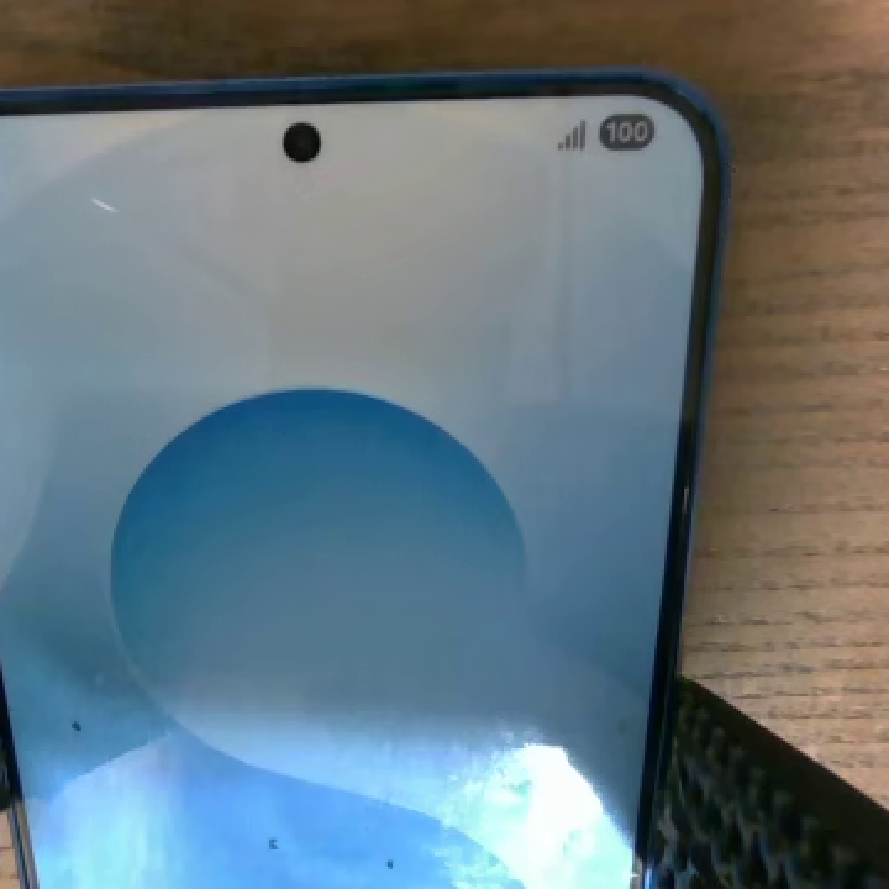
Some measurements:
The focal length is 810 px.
the phone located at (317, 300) in-plane TCP correction:
0.1 centimeters to the left, then 5.2 centimeters up
the phone camera range:
7.3 centimeters
